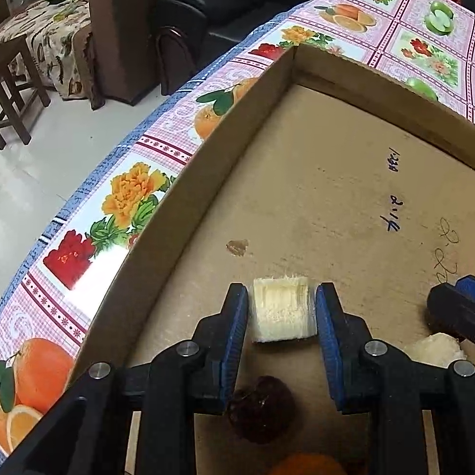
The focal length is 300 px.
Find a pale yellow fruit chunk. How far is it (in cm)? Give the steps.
Location: (281, 309)
Opposite edges: (281, 277), (284, 341)
Span in pixels = √((284 − 281)² + (341 − 277)²) = 64 px
True span ≈ 2.6 cm
Depth = focal length × true span / span in pixels = 300 × 2.6 / 64 = 12.2 cm
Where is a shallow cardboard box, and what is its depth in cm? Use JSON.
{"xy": [392, 96], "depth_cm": 21.1}
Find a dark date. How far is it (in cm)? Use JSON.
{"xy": [261, 410], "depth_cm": 10.0}
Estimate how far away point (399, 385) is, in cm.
6.1
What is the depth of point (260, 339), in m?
0.112
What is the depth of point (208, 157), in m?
0.150
